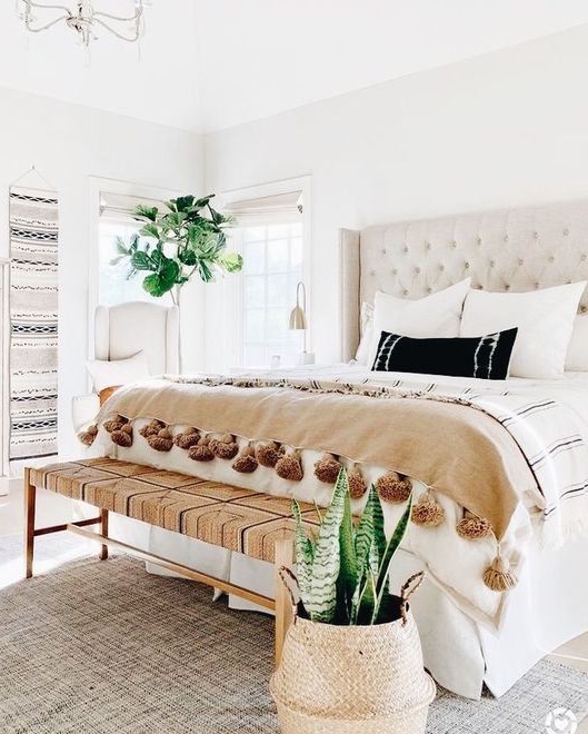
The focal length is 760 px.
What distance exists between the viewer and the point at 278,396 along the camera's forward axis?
107 inches

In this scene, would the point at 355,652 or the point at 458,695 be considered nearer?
the point at 355,652

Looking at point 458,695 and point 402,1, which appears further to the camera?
point 402,1

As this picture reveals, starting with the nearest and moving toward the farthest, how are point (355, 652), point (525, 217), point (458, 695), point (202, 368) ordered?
point (355, 652), point (458, 695), point (525, 217), point (202, 368)

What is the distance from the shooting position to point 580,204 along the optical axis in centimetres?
386

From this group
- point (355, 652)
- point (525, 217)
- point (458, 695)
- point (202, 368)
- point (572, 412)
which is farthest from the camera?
point (202, 368)

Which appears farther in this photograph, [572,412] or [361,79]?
[361,79]

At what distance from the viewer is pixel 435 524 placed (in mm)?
2044

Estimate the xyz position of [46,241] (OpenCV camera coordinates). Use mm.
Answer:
(-1683, -849, 5141)

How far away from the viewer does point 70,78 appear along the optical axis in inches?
203

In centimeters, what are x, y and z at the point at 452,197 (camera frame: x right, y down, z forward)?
(94, -100, 450)

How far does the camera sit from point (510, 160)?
166 inches

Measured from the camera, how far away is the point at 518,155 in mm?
4187

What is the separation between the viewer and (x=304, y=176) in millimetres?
5337

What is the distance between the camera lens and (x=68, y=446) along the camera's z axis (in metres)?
5.27

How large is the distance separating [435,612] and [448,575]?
0.37ft

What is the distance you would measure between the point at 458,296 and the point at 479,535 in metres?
2.17

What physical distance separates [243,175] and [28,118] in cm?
158

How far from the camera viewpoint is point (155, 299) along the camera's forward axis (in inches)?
232

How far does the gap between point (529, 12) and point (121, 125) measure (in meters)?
2.95

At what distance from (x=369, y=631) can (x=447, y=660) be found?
601mm

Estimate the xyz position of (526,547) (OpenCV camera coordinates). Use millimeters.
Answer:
(648, 504, 2115)

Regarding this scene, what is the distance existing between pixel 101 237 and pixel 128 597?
345 centimetres
